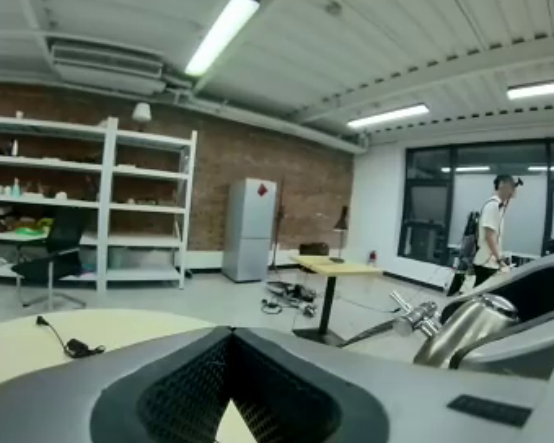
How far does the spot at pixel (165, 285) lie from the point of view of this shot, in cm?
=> ~275.3 centimeters.
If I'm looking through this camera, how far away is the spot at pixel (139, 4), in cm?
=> ~144.0 centimeters.
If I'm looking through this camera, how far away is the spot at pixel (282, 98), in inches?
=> ~143.4 inches.
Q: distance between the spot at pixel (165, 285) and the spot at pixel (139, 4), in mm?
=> ~2988 millimeters.
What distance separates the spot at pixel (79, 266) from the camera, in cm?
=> ~170.3 centimeters.
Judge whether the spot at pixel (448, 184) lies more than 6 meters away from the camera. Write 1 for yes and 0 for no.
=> 0
